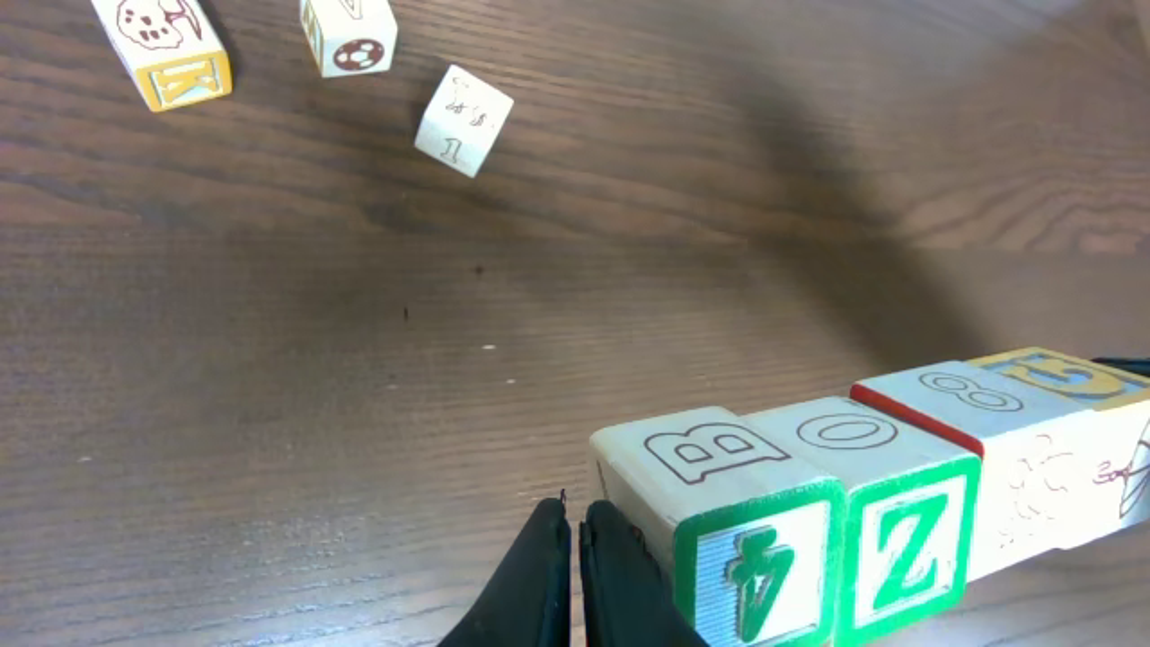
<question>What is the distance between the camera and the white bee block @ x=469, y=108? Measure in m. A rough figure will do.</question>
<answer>0.25 meters</answer>
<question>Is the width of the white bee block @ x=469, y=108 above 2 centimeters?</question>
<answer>yes</answer>
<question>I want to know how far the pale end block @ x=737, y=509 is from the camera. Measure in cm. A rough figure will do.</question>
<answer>8 centimeters</answer>
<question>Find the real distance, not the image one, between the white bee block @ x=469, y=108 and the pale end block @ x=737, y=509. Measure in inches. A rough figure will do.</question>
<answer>8 inches</answer>
